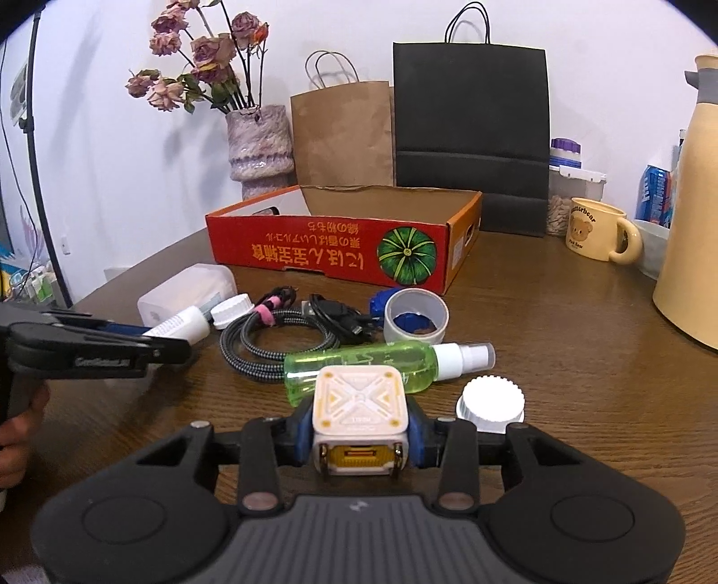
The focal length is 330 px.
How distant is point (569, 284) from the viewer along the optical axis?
1.082 feet

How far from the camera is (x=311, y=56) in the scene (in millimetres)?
522

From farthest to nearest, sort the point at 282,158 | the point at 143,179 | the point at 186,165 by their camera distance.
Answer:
1. the point at 143,179
2. the point at 186,165
3. the point at 282,158

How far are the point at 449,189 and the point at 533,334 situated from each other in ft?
0.988

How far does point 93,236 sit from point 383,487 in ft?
4.838

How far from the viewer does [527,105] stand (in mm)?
384

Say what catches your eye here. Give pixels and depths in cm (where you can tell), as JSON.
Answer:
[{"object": "green spray bottle", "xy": [365, 358]}, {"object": "white cap", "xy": [492, 402], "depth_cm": 17.1}, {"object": "pink cube charger", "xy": [361, 416], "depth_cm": 12.1}]

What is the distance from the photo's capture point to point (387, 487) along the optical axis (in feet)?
0.445

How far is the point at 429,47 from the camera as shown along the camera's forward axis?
1.276 feet

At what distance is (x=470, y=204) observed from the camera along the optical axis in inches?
14.23

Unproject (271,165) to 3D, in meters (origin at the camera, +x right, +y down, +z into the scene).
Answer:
(-0.170, -0.304, 0.573)

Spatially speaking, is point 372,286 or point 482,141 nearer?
point 372,286

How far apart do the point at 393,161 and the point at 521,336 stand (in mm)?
415

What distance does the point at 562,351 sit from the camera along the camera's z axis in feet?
0.750

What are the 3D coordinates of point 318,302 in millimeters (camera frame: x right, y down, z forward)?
(-32, -17, 257)

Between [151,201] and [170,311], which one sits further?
[151,201]

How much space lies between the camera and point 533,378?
0.206 m

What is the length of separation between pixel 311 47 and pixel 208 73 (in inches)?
9.24
